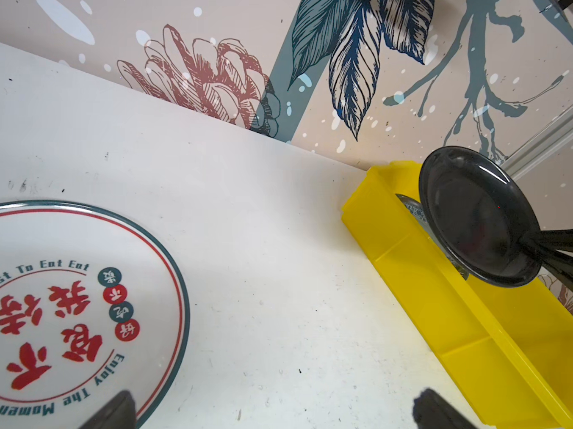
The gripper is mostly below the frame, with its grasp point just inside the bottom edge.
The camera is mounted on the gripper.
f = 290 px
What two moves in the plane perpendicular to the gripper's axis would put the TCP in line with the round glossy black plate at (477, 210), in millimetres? Right: 232 millimetres, then down: 27 millimetres.
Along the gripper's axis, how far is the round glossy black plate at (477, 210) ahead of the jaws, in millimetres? Around 236 millimetres.
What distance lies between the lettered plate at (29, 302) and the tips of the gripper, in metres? Around 0.22 metres.
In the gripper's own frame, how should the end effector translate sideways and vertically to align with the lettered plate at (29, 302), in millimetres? Left: 185 millimetres, then down: 49 millimetres.
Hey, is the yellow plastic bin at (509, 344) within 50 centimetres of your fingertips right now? Yes.
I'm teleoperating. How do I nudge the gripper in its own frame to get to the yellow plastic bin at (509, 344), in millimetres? Right: 273 millimetres, then down: 159 millimetres, then forward: 178 millimetres.
